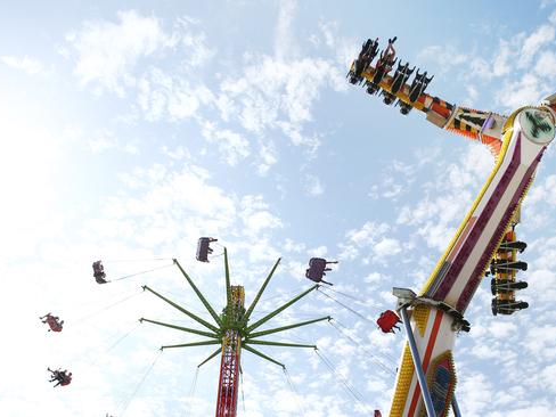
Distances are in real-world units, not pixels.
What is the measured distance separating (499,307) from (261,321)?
12787 mm

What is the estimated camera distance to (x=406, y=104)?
31524 millimetres

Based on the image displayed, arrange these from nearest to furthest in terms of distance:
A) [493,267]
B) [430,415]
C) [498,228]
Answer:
[430,415] < [498,228] < [493,267]

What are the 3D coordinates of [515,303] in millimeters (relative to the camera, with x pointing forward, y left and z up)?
(27822, -11958, -4787)

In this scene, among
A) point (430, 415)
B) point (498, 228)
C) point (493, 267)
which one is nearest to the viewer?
point (430, 415)

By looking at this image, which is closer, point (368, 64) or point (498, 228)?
point (498, 228)

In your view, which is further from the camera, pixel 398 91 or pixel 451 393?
pixel 398 91

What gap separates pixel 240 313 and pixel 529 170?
17.2 meters

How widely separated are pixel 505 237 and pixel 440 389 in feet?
33.1

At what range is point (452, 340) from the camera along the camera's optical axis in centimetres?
2256

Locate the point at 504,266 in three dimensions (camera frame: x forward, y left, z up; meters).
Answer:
(27.94, -11.43, -2.91)

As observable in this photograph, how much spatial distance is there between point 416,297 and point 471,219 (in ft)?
14.2

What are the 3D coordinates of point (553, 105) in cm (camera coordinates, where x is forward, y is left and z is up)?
(2929, -1460, 547)

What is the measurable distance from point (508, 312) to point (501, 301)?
2.21ft

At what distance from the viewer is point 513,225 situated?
2844cm

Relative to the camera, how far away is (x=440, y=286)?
22.8 m

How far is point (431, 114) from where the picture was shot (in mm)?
31237

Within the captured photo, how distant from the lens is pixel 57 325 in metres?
32.1

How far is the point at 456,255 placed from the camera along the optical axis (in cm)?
2322

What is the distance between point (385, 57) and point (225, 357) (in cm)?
1865

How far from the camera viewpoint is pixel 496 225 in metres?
23.8

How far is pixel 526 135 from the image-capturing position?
2587 cm
